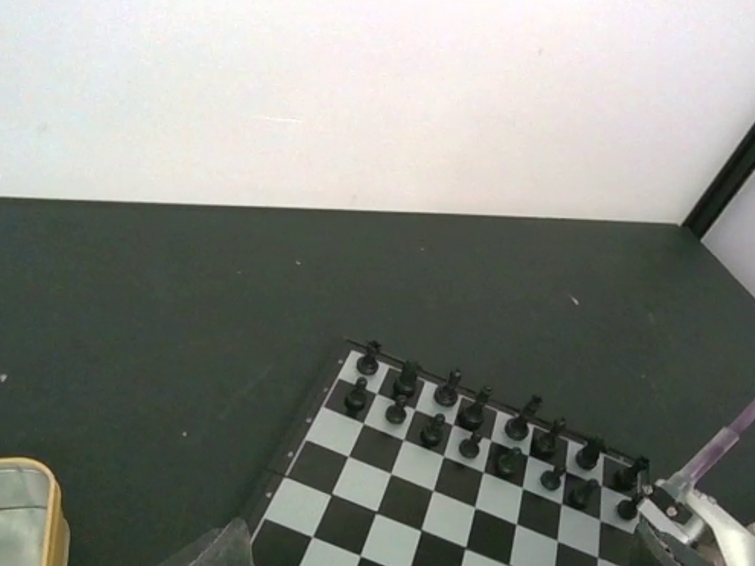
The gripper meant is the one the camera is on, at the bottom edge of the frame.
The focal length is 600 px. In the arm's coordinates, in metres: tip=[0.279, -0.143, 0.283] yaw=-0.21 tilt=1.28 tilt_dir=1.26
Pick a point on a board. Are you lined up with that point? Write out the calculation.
Board: at (452, 565)
Where the gripper would land if lowered straight down: below the image
Gap right in the image ~ 0.088 m
Gap up in the image ~ 0.137 m
Image right, in the arm's axes = (cos(yaw), sin(yaw)) = (cos(-0.21), sin(-0.21)) = (0.978, -0.208)
Image up, in the arm's axes = (-sin(yaw), cos(yaw)) = (0.208, 0.978)
Move = gap right * image right + gap up * image up = 0.088 * (0.978, -0.208) + 0.137 * (0.208, 0.978) = (0.115, 0.116) m
Target = tip + move = (0.279, -0.143) + (0.115, 0.116) = (0.394, -0.027) m
Length of the move = sqrt(0.115**2 + 0.116**2) = 0.163 m
Lined up (within 0.02 m)? 0.163 >= 0.02, so no
